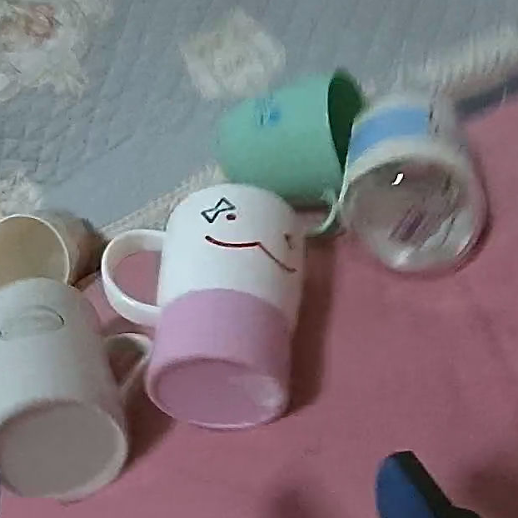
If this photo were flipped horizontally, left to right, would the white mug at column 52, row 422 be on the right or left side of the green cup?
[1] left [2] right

2

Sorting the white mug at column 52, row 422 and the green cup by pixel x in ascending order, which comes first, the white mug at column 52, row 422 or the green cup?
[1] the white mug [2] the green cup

1

